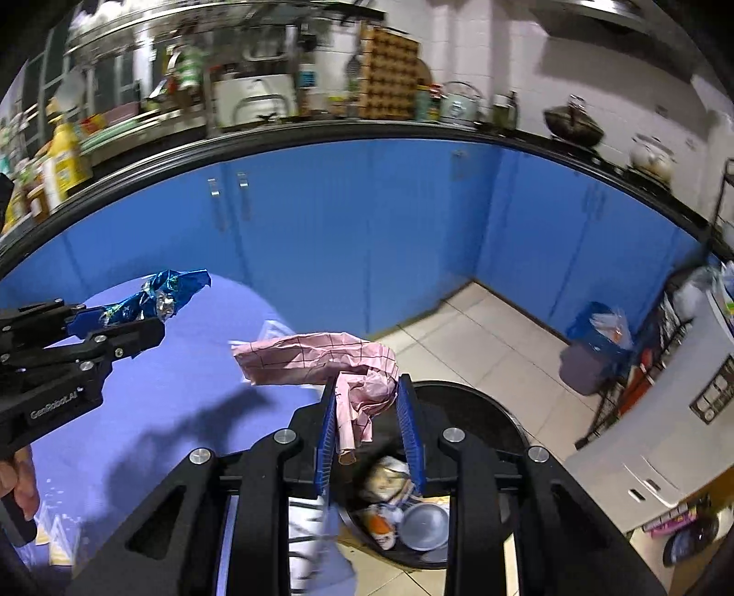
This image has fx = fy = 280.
Give the depth of the wrapper near [152, 298] relative to the camera. Give it in millimetres. The scene depth at the wrapper near [152, 298] is 133 mm.
Give the depth of the round black trash bin near [482, 413] relative to the camera. Give it in millimetres. The scene depth at the round black trash bin near [482, 413] is 314 mm.
Give the depth of the crumpled pink checked paper near [317, 358] relative to the camera. Give it in millimetres. The scene depth at the crumpled pink checked paper near [317, 358] is 120 mm.
Give the depth of point [325, 169] relative to the camera. Give it in millimetres. The scene depth at point [325, 169] is 598 mm.
Give the depth of point [400, 88] relative to the camera. Give it in millimetres. The scene depth at point [400, 88] is 941 mm.
Give the depth of point [333, 422] relative to the camera. Give it in millimetres. The scene depth at point [333, 422] is 97 mm.
What distance is point [382, 448] from the camera at? Give it in millimetres. From the lens, point [382, 448] is about 400 mm away.
More than 180 mm between the camera and point [192, 164]? yes
